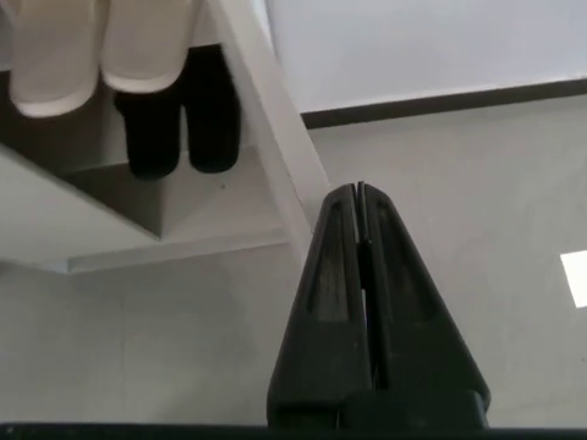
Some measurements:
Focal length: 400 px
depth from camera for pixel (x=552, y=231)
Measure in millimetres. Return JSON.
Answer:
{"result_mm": 930}
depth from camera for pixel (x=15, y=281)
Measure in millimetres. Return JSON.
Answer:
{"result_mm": 1084}
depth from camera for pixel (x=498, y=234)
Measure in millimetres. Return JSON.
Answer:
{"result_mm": 946}
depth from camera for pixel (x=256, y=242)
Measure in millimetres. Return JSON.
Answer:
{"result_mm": 1024}
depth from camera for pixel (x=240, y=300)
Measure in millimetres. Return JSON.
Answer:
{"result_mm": 1006}
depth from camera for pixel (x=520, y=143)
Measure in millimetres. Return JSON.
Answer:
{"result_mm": 977}
